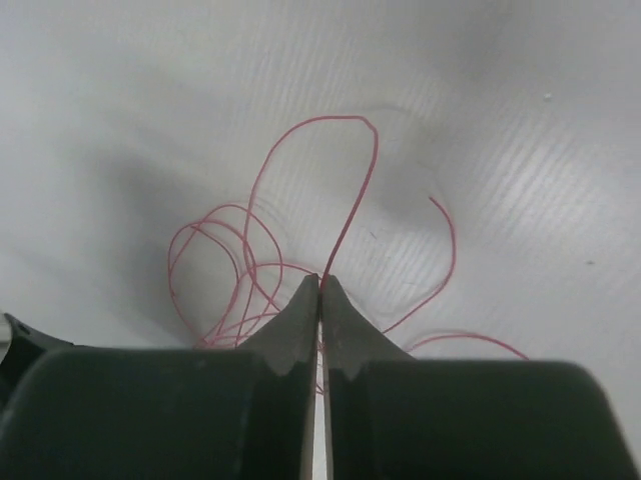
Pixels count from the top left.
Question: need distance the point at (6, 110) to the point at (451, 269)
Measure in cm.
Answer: Roughly 29.0 centimetres in a straight line.

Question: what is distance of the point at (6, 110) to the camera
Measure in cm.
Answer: It's 24.7 centimetres away.

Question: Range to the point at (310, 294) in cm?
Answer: 12.0 centimetres.

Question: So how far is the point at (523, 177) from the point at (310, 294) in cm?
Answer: Around 11.9 centimetres, point to point.

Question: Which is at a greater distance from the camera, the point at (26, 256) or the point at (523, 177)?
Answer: The point at (26, 256) is farther.

